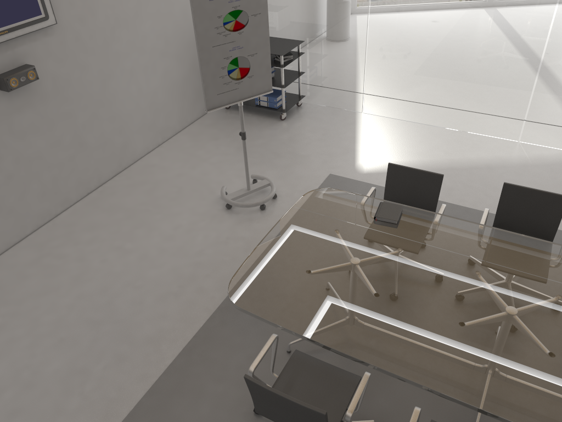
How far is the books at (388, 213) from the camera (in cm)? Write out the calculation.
Opposite edges: (376, 210), (401, 216)
True size ≈ 17.3 cm
Size in the image = sqrt((401 - 376)^2 + (216 - 210)^2) = 26 px
Focal length ≈ 490 px
Depth = focal length * true size / size in the image = 490 * 17.3 / 26 = 326.0 cm
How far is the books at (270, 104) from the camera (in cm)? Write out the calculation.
Opposite edges: (255, 102), (282, 104)
True size ≈ 35.0 cm
Size in the image = sqrt((282 - 255)^2 + (104 - 102)^2) = 27 px
Depth = focal length * true size / size in the image = 490 * 35.0 / 27 = 635.2 cm
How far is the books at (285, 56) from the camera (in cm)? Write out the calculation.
Opposite edges: (274, 59), (293, 54)
True size ≈ 23.1 cm
Size in the image = sqrt((293 - 274)^2 + (59 - 54)^2) = 20 px
Depth = focal length * true size / size in the image = 490 * 23.1 / 20 = 566.0 cm
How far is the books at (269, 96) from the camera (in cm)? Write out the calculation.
Opposite edges: (255, 98), (281, 98)
True size ≈ 33.9 cm
Size in the image = 281 - 255 = 26 px
Depth = focal length * true size / size in the image = 490 * 33.9 / 26 = 638.9 cm
